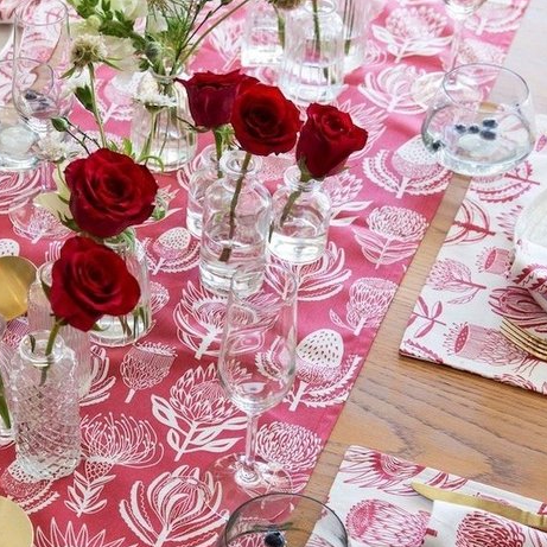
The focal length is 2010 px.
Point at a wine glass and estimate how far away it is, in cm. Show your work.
Pixel: (258, 369)
Edges: (245, 493), (279, 264)
Size in pixels = √((279 − 245)² + (493 − 264)²) = 232 px
Real size ≈ 21.3 cm
Depth = focal length × real size / size in pixels = 2010 × 21.3 / 232 = 184.5 cm
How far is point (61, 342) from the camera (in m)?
1.87
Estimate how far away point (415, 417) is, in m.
1.93
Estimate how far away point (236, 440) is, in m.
1.91
